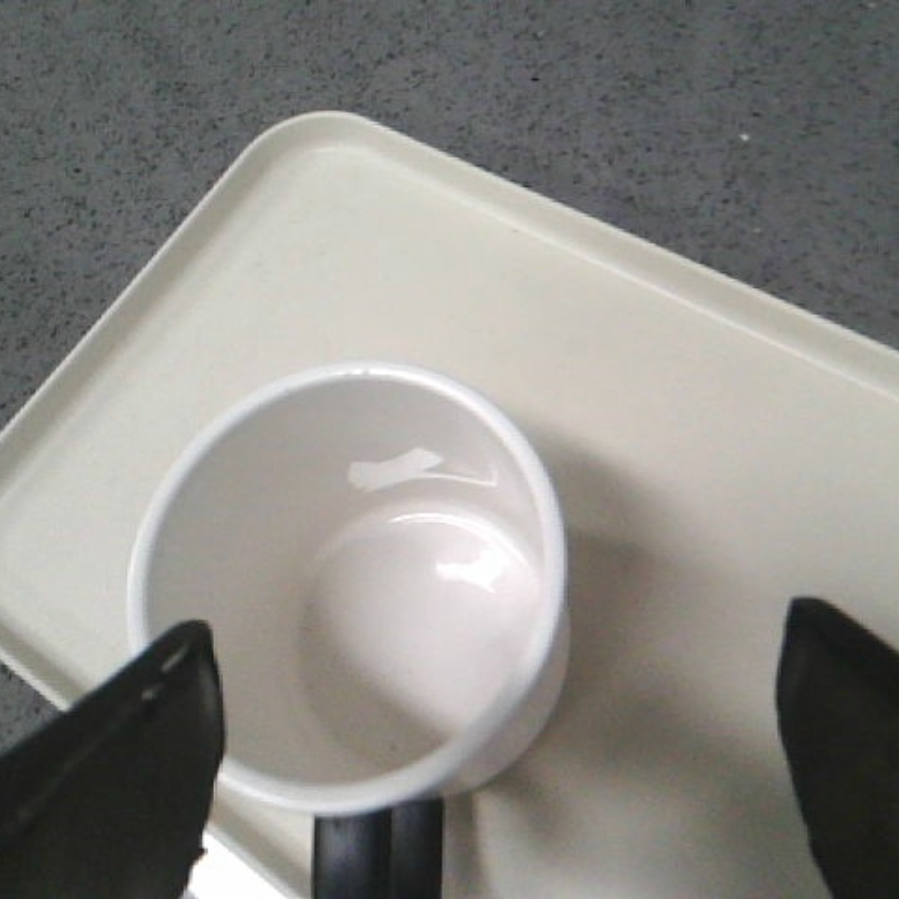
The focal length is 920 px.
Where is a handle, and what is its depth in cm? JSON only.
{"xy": [381, 856], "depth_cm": 20.6}
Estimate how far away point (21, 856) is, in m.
0.070
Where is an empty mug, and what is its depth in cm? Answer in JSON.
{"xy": [351, 583], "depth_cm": 28.1}
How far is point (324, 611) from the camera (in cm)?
27.8
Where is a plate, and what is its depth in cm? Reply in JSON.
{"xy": [780, 452], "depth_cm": 28.0}
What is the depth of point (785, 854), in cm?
23.7
